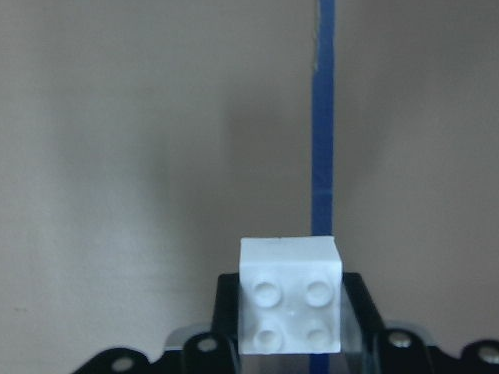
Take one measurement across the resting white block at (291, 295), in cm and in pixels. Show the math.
True span ≈ 3.0 cm
Endpoints: (241, 295), (339, 295)
Span in pixels = 339 - 241 = 98 px
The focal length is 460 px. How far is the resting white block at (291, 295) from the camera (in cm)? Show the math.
Distance from the camera = focal length * true span / span in pixels = 460 * 3.0 / 98 = 14.1 cm
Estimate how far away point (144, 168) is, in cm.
21.5
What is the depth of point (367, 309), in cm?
12.7
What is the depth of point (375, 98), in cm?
20.6
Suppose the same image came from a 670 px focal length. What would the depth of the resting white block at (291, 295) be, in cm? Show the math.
Distance from the camera = focal length * true span / span in pixels = 670 * 3.0 / 98 = 20.5 cm
